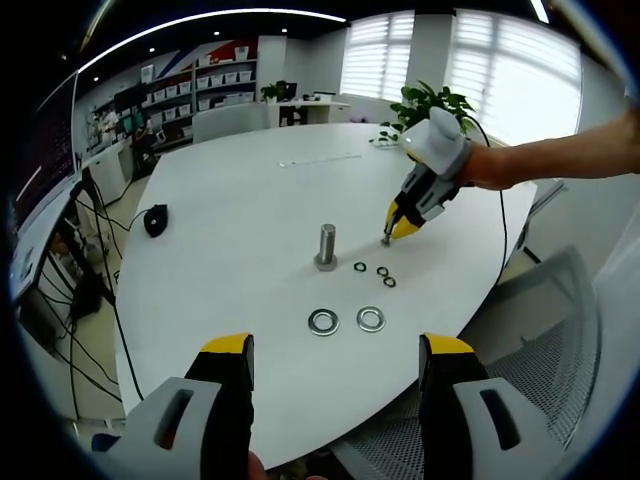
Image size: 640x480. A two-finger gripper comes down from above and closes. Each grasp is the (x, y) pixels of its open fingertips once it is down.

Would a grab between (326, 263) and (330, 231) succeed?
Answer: Yes

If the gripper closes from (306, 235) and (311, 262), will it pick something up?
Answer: No

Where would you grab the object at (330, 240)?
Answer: [[312, 255], [336, 235]]

